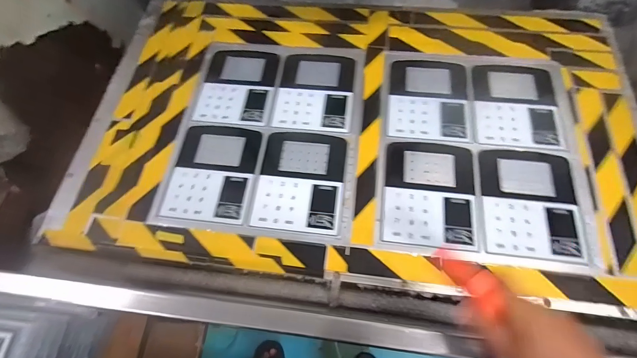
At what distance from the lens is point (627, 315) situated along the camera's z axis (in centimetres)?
43.7

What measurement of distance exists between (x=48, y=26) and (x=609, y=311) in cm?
117.8

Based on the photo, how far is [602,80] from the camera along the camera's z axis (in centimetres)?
59.6

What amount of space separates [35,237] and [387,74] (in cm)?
67.7

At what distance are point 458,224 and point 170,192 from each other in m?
0.476

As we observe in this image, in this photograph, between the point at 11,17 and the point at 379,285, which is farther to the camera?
the point at 11,17

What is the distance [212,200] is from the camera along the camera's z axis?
547 mm

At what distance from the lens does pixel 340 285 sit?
0.483 metres

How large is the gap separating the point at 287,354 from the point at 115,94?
3.310 feet

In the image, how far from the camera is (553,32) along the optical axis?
0.653 m

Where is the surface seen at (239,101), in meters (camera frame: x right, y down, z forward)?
(-0.156, -0.154, 0.640)

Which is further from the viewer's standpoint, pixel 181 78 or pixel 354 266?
pixel 181 78

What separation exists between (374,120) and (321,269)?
283mm

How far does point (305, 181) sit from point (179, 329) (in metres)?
0.762

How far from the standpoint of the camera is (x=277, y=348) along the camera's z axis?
1184 millimetres

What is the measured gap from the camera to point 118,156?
1.931 feet

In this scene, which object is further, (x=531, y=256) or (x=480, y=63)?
(x=480, y=63)

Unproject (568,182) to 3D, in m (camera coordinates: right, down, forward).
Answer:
(0.408, 0.005, 0.528)

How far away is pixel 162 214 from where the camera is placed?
0.536 meters

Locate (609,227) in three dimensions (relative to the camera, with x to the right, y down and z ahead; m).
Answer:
(0.440, 0.073, 0.490)

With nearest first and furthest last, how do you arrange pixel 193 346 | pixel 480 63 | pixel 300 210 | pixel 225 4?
1. pixel 300 210
2. pixel 480 63
3. pixel 225 4
4. pixel 193 346

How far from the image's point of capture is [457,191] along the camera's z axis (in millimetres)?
530

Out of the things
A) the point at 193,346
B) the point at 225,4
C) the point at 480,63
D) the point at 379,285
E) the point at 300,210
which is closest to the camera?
the point at 379,285
